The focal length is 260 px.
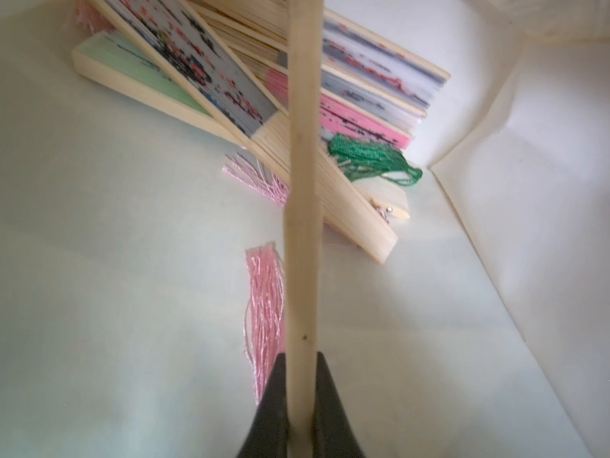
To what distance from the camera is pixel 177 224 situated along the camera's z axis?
0.154 meters

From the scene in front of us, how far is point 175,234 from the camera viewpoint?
15.3 cm

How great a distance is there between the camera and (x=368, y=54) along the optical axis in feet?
0.654

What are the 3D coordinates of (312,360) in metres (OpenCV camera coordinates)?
(0.002, 0.032, 0.068)

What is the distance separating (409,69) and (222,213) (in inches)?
6.75

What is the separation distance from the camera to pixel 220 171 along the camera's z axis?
0.579 feet

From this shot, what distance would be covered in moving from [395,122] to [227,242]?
0.509 feet

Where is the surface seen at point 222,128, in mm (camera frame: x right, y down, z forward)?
(-50, -57, 152)

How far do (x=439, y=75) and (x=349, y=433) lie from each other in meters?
0.229

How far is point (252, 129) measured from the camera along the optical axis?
15.4 cm

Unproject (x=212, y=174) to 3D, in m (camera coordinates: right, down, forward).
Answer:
(-0.064, -0.035, 0.173)

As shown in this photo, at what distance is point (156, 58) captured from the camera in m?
0.147

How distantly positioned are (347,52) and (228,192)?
0.442ft

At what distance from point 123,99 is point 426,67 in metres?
0.218

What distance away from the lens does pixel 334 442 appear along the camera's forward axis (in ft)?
0.182

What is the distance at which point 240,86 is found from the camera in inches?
6.21

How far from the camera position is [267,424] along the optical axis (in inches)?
2.59

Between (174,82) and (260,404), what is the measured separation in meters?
0.168
